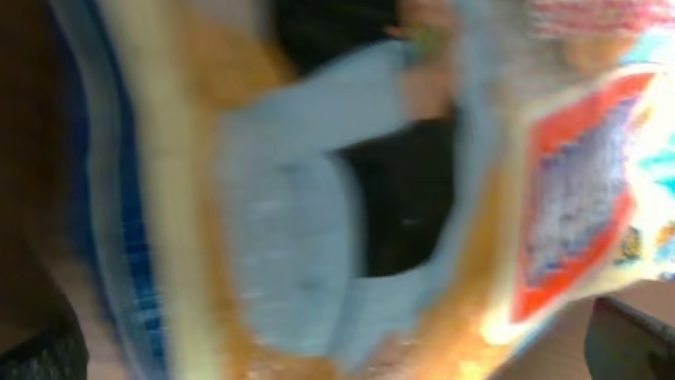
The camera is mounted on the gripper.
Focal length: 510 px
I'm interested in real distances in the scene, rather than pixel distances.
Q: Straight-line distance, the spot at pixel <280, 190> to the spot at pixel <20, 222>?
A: 4.9 cm
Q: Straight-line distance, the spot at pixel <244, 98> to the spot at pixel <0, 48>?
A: 4.1 cm
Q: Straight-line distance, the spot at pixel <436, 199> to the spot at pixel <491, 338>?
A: 3.7 cm
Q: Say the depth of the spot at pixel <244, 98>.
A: 6.4 cm
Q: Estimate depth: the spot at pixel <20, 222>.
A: 8.3 cm
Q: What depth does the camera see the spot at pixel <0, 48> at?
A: 7.2 cm
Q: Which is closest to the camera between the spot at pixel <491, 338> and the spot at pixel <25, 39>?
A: The spot at pixel <25, 39>
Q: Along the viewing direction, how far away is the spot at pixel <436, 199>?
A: 8.0 cm
